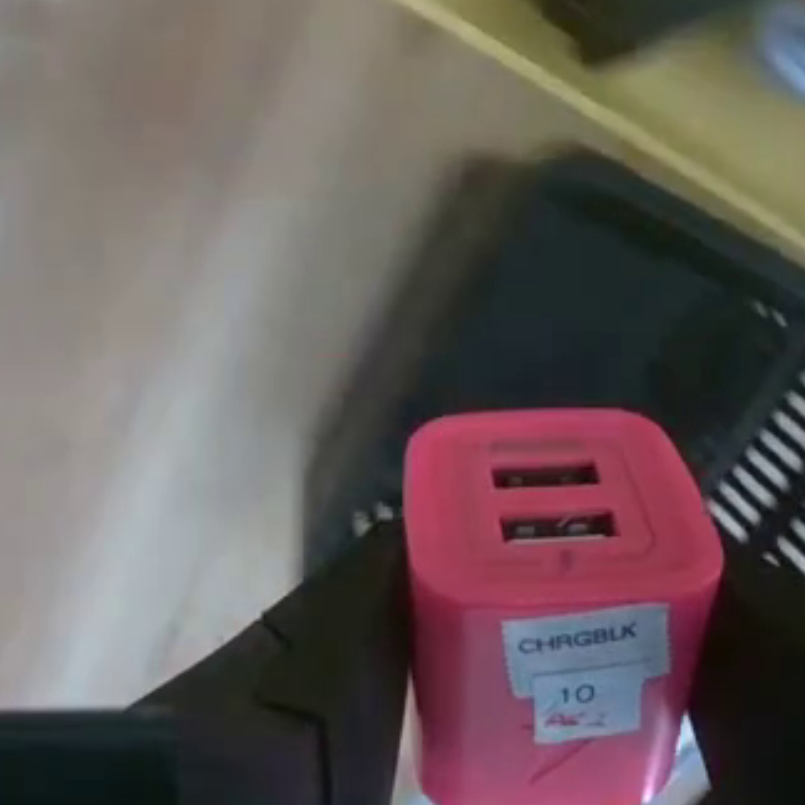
Tell me the sideways offset of the black basket located at (662, 361) relative to the end effector. Reply in plain English.

The side-to-side move that centers the gripper on the black basket located at (662, 361) is 4 cm right.

Estimate the distance from the camera to the pink usb charger located at (550, 609). Reply in plain English.

From where the picture was taken, the pink usb charger located at (550, 609) is about 8 cm away.

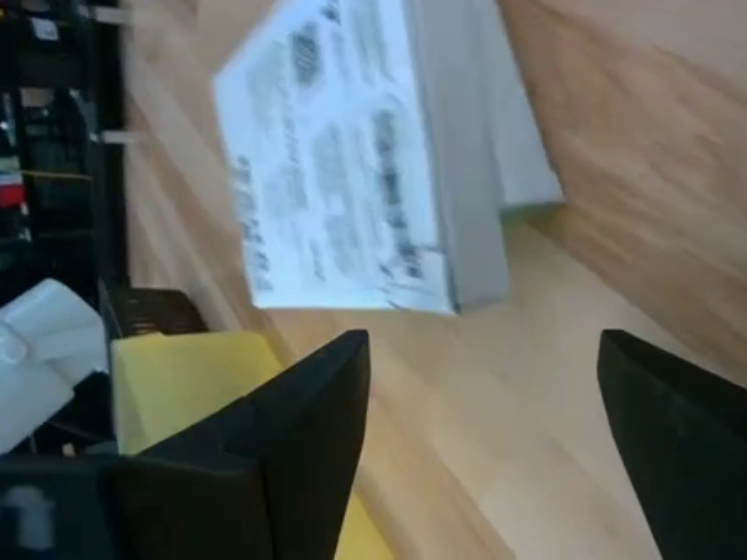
Tell me the sideways offset of the printed packet relative to the end effector. Reply in plain English.

The side-to-side move that centers the gripper on the printed packet is 3 cm left.

Estimate the distance from the camera to the printed packet. Reply in plain English.

From where the picture was taken, the printed packet is about 13 cm away.

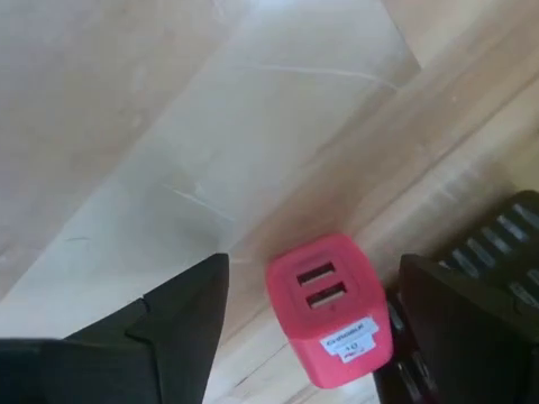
Tell me the sideways offset of the black basket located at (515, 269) relative to the end effector. Reply in plain English.

The side-to-side move that centers the gripper on the black basket is 7 cm right.

Estimate the distance from the camera to the pink-red charger. Reply in plain English.

From where the picture was taken, the pink-red charger is about 11 cm away.

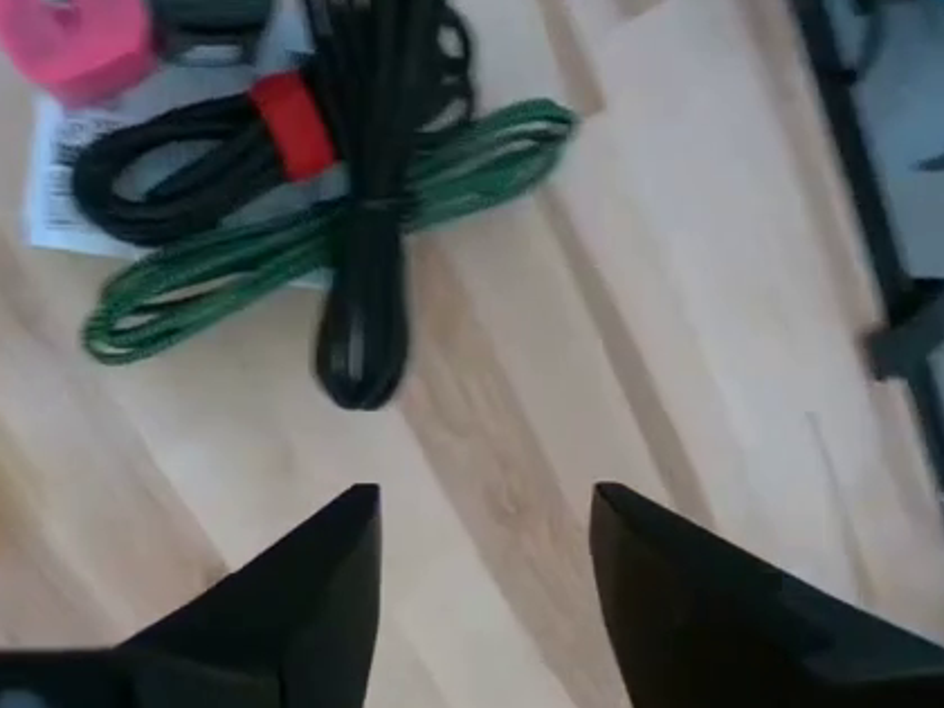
Tell me the sideways offset of the white printed packet located at (64, 165) relative to the end effector. Reply in plain English.

The side-to-side move that centers the gripper on the white printed packet located at (64, 165) is 12 cm left.

Estimate the distance from the camera to the white printed packet located at (64, 165). Reply in plain English.

From where the picture was taken, the white printed packet located at (64, 165) is about 21 cm away.

